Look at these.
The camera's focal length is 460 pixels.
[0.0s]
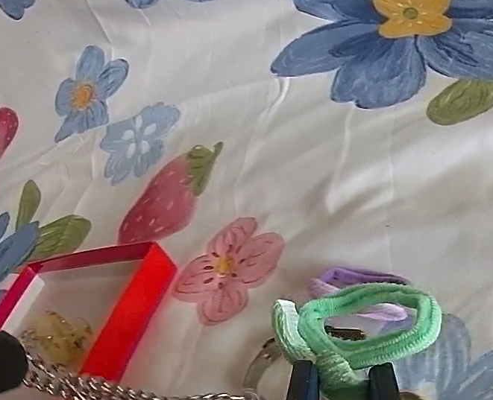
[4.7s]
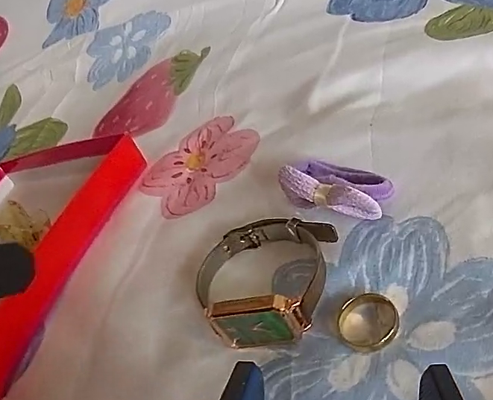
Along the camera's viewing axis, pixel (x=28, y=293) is 22.5 cm out.
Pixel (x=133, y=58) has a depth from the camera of 45.2 cm.
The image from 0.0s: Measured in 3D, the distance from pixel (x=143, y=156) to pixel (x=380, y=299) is 38.9 cm.
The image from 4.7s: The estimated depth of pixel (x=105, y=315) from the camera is 21.9 cm.
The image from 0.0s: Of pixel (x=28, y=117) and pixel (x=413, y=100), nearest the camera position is pixel (x=413, y=100).
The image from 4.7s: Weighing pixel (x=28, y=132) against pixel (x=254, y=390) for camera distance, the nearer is pixel (x=254, y=390).
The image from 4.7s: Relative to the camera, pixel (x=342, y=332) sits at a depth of 16.1 cm.
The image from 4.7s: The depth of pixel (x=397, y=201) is 18.8 cm.
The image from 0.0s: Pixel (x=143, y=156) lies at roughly 48.4 cm from the camera.
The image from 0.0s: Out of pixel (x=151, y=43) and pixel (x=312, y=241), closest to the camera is pixel (x=312, y=241).
